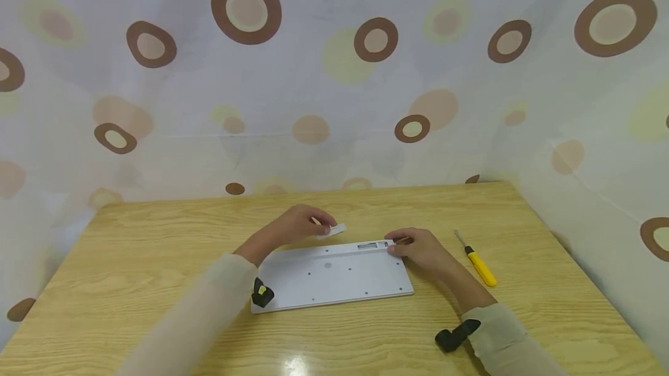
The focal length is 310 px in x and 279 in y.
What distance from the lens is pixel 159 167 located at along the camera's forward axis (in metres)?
0.643

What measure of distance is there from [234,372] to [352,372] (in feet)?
0.567

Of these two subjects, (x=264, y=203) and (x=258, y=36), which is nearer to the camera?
(x=258, y=36)

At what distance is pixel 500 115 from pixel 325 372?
0.622 metres

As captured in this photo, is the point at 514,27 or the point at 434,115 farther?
the point at 434,115

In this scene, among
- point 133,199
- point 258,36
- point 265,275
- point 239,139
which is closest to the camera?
point 258,36

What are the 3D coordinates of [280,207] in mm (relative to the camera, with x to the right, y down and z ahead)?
(-128, 50, 719)

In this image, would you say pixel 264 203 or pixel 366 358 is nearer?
pixel 366 358

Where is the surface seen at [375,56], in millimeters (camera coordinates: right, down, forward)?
(71, -251, 524)

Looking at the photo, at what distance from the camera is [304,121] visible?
604 mm

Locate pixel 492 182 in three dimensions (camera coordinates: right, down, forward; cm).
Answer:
(39.8, -1.7, 77.3)

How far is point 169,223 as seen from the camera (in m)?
0.675

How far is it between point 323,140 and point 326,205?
17.4 centimetres

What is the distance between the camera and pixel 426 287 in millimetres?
544

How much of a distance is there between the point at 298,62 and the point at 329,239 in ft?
1.210

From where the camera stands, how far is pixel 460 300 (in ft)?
1.588

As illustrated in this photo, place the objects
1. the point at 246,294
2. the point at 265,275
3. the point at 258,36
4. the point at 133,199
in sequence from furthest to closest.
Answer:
the point at 133,199 > the point at 265,275 > the point at 258,36 > the point at 246,294

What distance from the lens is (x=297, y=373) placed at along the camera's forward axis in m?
0.439

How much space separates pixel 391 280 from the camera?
1.801ft

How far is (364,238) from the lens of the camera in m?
0.638

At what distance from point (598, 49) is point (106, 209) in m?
1.011

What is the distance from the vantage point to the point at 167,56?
19.00 inches

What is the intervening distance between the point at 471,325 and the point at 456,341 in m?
0.048
